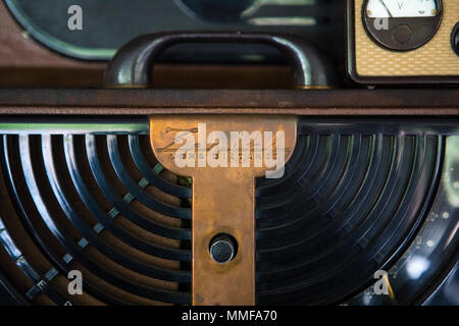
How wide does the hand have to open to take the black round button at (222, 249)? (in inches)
Roughly 0.6 in.

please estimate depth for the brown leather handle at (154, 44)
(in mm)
Roughly 385 mm.

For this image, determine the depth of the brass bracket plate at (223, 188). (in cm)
Roughly 36.0 cm.

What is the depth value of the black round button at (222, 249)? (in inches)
Roughly 14.0 in.

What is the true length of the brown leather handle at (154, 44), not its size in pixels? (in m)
Roughly 0.119 m.

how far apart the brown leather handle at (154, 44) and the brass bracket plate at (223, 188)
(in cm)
Roughly 9.3 cm.

